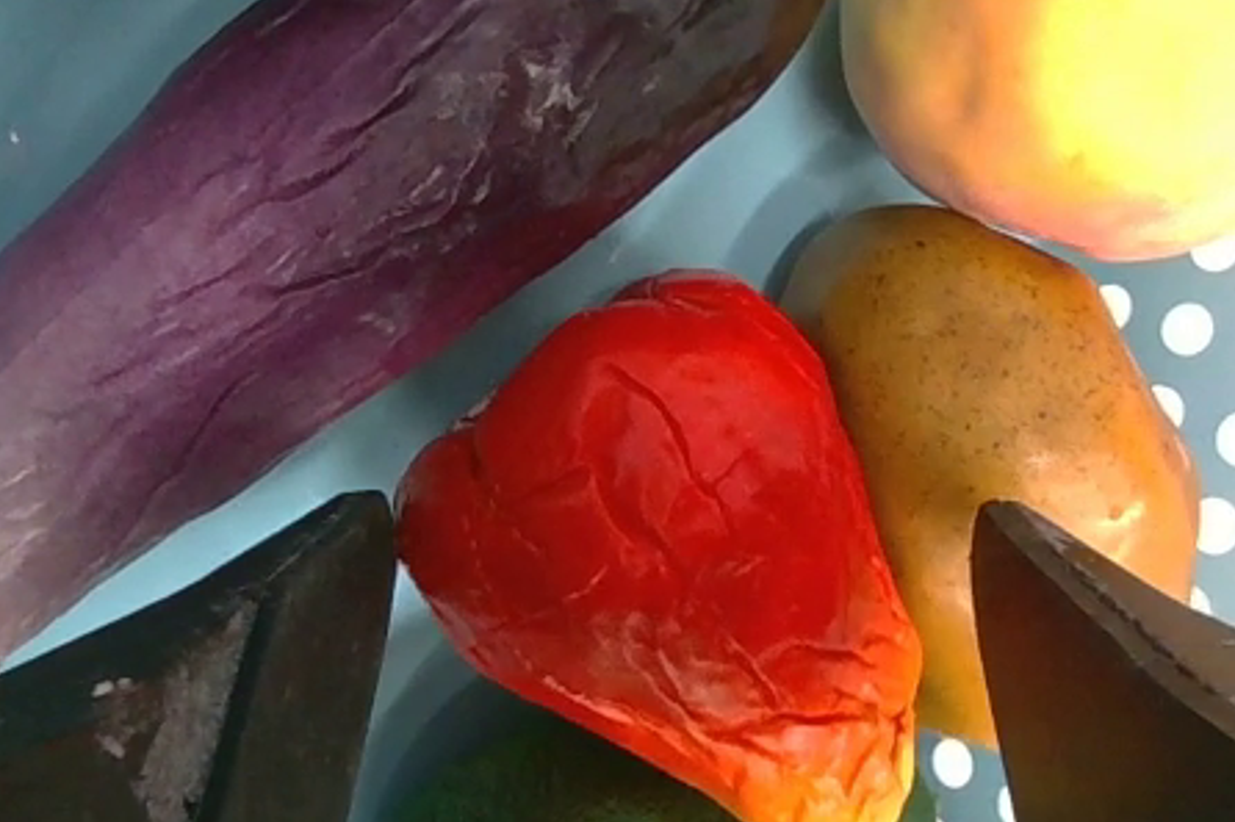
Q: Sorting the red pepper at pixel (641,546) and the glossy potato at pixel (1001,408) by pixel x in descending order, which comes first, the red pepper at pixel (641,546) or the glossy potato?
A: the glossy potato
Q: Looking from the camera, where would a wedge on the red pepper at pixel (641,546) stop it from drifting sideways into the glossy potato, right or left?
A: right
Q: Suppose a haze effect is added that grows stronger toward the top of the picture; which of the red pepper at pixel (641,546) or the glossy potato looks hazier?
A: the glossy potato
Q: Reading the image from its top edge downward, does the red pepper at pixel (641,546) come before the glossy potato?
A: no
